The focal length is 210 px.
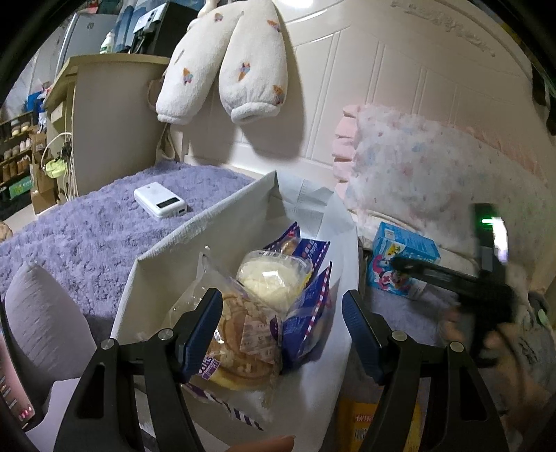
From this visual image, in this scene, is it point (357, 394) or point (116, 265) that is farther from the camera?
point (116, 265)

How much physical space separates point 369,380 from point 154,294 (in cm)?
21.2

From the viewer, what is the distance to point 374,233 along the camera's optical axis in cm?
34.1

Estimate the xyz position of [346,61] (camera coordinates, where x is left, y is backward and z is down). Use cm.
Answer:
(-14.2, -33.8, -38.7)

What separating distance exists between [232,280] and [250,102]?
36.0cm

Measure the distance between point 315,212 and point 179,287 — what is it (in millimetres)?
226

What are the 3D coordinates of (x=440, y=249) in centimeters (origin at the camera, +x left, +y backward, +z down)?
(-29.8, -32.5, 2.2)

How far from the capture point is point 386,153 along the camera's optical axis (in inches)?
12.30

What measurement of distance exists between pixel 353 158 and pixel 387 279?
0.788 ft

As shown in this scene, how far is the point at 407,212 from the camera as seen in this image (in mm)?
327

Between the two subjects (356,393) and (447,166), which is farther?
(447,166)

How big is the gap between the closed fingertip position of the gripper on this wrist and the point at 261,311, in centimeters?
5.8

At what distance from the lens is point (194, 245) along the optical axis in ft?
0.615

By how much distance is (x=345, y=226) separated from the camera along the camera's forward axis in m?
0.256

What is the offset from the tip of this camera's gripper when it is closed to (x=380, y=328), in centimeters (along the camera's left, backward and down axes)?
(-4.2, 5.2, 0.4)

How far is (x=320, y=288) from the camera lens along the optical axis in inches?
6.10

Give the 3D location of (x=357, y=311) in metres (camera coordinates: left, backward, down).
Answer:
(-0.036, -0.093, 0.035)

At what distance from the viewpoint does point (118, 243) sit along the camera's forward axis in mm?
249

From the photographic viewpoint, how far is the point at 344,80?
1.189 ft

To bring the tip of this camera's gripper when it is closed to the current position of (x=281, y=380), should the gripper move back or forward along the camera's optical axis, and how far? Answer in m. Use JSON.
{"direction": "forward", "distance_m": 0.020}

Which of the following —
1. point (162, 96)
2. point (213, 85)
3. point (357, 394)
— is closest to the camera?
point (357, 394)

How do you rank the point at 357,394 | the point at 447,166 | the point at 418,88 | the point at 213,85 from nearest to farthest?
the point at 357,394 < the point at 447,166 < the point at 418,88 < the point at 213,85

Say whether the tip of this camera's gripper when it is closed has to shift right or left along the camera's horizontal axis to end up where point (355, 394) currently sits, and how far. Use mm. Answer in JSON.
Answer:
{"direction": "right", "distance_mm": 68}

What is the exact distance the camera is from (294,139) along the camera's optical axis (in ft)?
1.540

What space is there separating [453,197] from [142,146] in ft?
2.587

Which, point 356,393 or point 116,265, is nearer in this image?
point 356,393

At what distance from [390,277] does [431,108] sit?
377 mm
